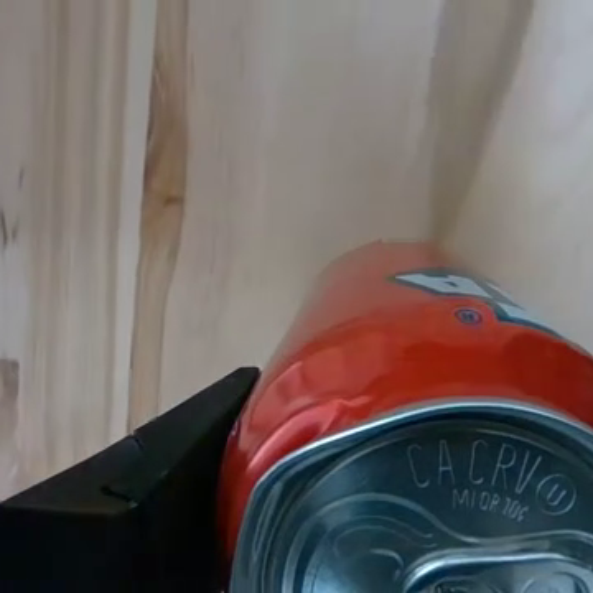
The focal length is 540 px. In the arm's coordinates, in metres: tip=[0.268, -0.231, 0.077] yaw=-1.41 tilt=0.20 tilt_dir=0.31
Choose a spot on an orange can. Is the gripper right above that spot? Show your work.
Orange can: at (443, 387)
Spot straight below the gripper: (421, 394)
Gap right in the picture ~ 0.000 m
Gap up in the picture ~ 0.017 m
Picture right, in the arm's axes = (cos(yaw), sin(yaw)) = (cos(-1.41), sin(-1.41)) = (0.160, -0.987)
Picture up, in the arm's axes = (-sin(yaw), cos(yaw)) = (0.987, 0.160)
Move = gap right * picture right + gap up * picture up = 0.000 * (0.160, -0.987) + 0.017 * (0.987, 0.160) = (0.017, 0.003) m
Goal = tip + move = (0.268, -0.231) + (0.017, 0.003) = (0.285, -0.228) m
Distance to move = sqrt(0.017**2 + 0.003**2) = 0.017 m
Lined up (within 0.02 m)? 0.017 < 0.02, so yes
